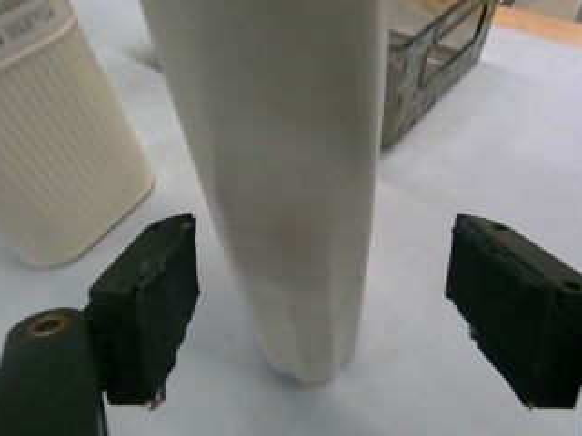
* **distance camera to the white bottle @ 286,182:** 10 centimetres.
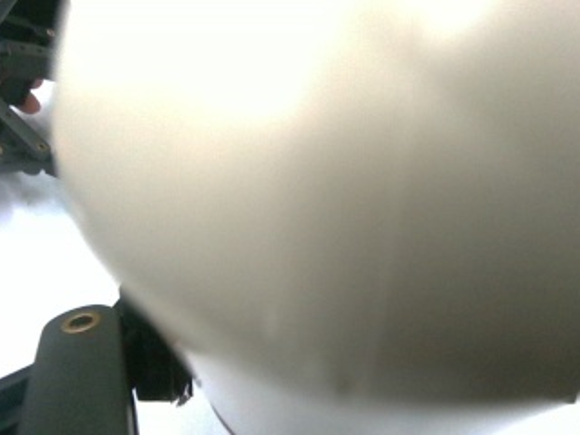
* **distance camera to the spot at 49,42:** 27 centimetres.
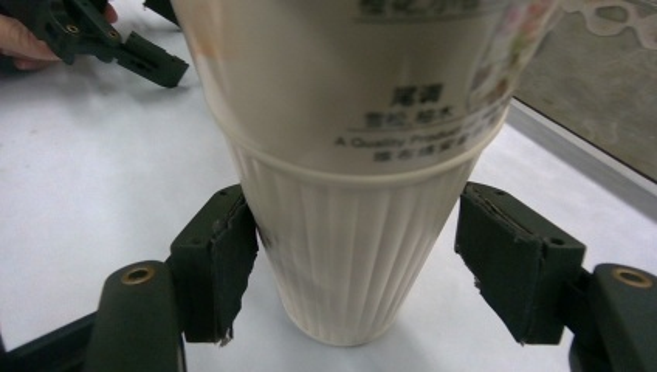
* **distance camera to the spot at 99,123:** 23 centimetres.
